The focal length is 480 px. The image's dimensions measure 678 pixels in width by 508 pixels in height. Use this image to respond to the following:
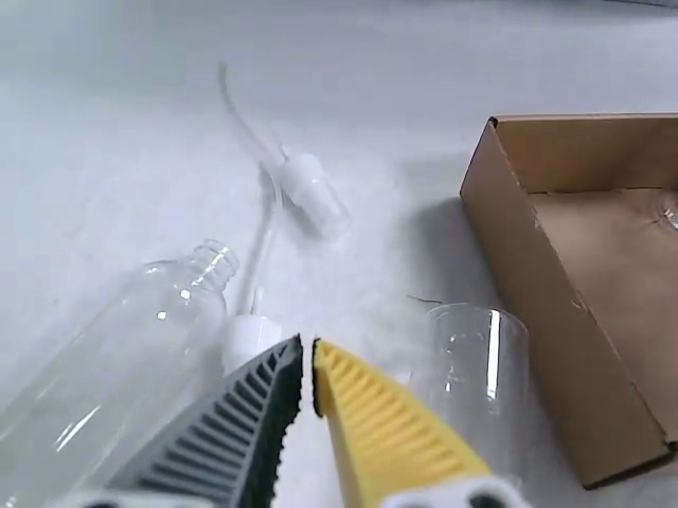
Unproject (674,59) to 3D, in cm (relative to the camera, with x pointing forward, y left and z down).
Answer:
(37.6, -26.4, -15.5)

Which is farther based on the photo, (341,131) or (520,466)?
(341,131)

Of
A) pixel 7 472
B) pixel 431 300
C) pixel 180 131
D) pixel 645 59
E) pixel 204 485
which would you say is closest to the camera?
pixel 204 485

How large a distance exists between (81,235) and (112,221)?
1.6 cm

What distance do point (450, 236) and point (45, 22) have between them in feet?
1.068

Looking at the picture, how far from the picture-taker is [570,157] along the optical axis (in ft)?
0.819

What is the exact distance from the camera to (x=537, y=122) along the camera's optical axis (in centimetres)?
22.9

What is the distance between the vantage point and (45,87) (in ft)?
0.984

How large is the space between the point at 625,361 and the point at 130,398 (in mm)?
209

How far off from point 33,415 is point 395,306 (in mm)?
153

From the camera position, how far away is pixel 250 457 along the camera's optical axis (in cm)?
8.6

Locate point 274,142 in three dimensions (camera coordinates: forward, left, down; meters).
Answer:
(0.283, 0.039, -0.067)

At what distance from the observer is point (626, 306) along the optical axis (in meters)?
0.227

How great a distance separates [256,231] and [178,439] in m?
0.161

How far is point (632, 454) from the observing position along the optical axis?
15.3cm

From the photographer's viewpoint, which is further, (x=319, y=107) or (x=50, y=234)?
(x=319, y=107)

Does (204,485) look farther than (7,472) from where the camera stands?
No

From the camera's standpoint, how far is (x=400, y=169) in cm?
27.7

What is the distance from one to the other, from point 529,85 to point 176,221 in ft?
0.843

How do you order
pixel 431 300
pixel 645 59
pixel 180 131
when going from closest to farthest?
pixel 431 300 < pixel 180 131 < pixel 645 59

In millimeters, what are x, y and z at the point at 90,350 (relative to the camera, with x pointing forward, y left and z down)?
(198, 104, 40)

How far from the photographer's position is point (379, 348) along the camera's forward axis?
0.686ft

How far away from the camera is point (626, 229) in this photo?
0.258m
